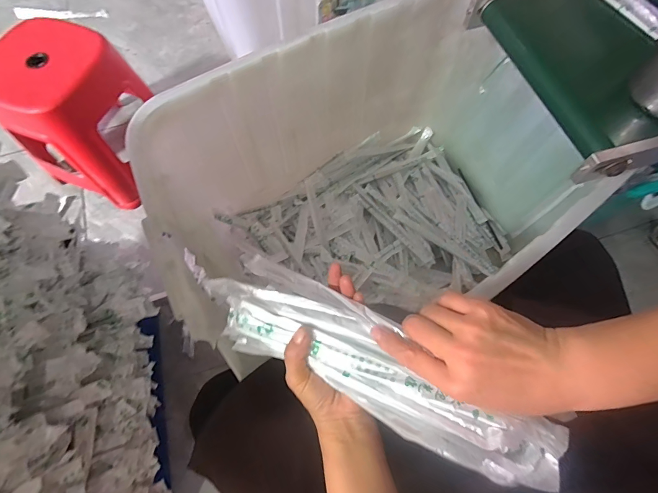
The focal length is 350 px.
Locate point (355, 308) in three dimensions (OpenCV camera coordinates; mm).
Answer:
(24, 57, 323)

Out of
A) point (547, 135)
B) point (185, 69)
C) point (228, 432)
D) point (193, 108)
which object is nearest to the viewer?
point (228, 432)

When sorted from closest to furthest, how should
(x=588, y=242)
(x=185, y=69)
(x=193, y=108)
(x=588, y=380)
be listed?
(x=588, y=380) → (x=588, y=242) → (x=193, y=108) → (x=185, y=69)

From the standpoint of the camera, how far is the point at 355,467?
305mm

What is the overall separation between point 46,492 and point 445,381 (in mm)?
421

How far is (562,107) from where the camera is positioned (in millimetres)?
489

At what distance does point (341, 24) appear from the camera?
0.61m

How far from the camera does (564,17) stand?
1.920 ft

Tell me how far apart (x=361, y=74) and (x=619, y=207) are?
2.663 feet

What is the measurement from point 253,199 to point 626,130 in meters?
0.71

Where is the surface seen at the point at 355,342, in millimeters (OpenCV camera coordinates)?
(23, 85, 309)

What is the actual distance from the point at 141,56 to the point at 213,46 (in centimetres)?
24.8

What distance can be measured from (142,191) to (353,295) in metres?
0.34

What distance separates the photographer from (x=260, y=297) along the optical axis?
1.148ft

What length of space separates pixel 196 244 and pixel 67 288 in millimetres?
187

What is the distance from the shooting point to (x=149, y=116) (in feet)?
1.72

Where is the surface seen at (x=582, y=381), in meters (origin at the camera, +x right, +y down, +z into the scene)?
(0.164, 0.088, 0.229)

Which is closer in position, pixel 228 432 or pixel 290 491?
pixel 290 491

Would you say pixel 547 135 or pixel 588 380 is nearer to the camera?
pixel 588 380

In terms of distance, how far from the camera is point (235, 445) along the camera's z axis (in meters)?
0.38

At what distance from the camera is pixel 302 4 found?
76.9cm

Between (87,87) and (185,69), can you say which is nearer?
(87,87)

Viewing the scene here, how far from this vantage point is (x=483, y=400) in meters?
0.24
